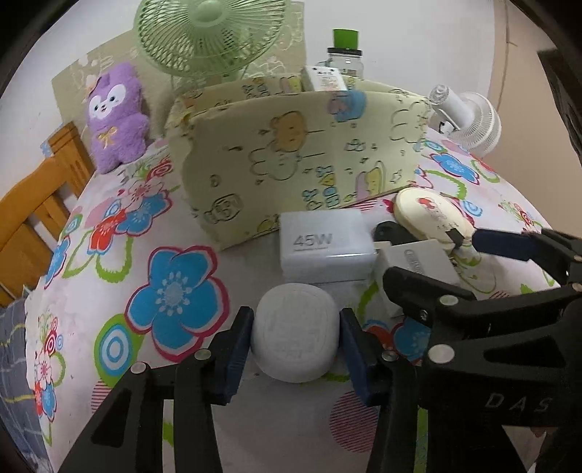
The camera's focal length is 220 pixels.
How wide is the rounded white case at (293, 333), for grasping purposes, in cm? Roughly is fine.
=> 4 centimetres
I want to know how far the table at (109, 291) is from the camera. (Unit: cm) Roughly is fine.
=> 14 centimetres
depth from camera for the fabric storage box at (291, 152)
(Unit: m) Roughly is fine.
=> 0.12 metres
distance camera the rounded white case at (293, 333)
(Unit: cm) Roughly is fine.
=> 10 centimetres
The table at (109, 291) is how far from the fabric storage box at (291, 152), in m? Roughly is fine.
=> 0.18 metres
